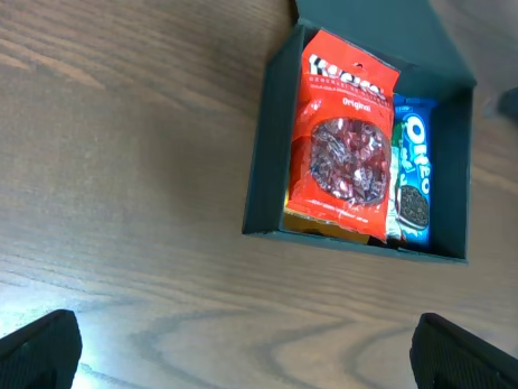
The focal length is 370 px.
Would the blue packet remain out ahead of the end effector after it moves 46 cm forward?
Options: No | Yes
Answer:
No
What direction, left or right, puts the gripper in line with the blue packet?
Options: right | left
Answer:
right
